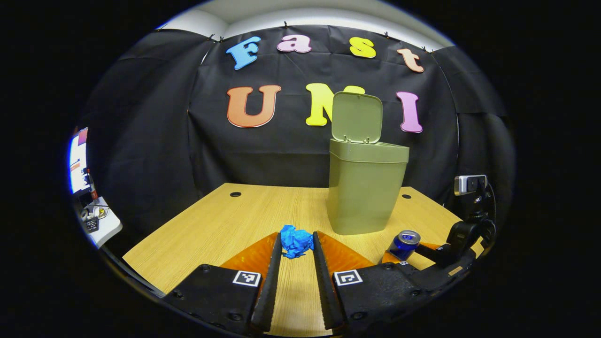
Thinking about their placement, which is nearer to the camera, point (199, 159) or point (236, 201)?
point (236, 201)

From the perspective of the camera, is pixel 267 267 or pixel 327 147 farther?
pixel 327 147

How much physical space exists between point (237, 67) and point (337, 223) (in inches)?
40.11

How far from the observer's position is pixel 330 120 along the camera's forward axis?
0.748 m

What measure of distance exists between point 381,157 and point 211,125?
817mm

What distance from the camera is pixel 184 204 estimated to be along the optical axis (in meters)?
0.646

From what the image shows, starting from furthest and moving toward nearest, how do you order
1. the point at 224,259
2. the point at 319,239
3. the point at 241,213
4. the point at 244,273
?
the point at 241,213, the point at 224,259, the point at 319,239, the point at 244,273

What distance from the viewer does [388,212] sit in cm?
33.6

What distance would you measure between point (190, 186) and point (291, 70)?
94.7 centimetres

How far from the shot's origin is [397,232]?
0.328 metres

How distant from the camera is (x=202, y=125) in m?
0.687

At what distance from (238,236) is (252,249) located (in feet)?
0.920

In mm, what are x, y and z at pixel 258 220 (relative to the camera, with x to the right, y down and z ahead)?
(-117, 161, 411)

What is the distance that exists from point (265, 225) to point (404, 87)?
1140 millimetres

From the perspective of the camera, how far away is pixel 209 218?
391 millimetres

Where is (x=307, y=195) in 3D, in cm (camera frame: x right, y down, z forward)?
(3.9, 10.3, 60.4)

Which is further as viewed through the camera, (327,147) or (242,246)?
(327,147)

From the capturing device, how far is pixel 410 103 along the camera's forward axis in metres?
0.614

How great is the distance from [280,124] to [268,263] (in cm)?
74.6

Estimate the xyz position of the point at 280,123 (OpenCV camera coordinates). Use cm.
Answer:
(-9.2, -29.2, 73.6)

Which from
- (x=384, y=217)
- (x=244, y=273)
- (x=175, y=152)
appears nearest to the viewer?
(x=244, y=273)

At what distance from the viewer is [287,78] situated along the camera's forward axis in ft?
2.236

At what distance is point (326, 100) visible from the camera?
28.36 inches
